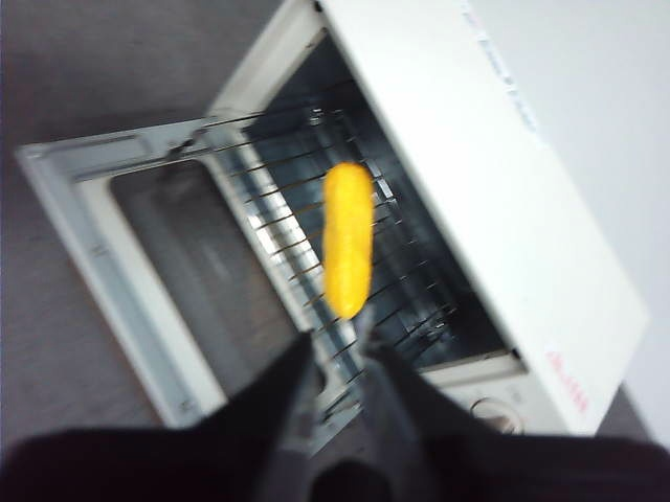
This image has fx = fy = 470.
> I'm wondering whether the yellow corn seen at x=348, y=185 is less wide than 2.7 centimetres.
no
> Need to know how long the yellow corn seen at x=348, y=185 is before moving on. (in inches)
5.0
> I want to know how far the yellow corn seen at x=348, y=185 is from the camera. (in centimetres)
37.9
